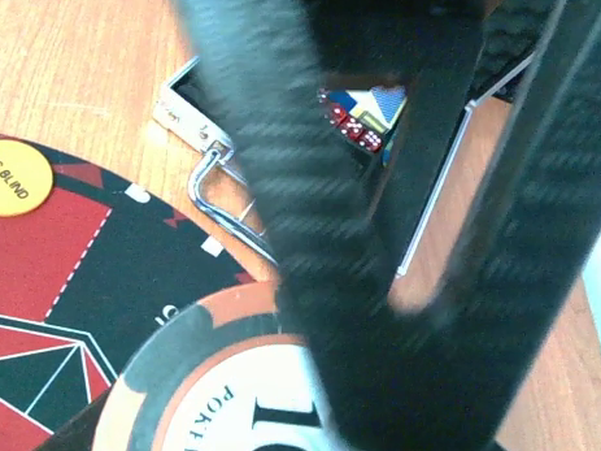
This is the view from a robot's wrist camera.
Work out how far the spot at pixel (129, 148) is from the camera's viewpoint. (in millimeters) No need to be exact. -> 330
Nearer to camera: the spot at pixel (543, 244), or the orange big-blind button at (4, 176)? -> spot at pixel (543, 244)
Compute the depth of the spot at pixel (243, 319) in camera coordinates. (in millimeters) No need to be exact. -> 70
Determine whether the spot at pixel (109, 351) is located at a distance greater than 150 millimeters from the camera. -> yes
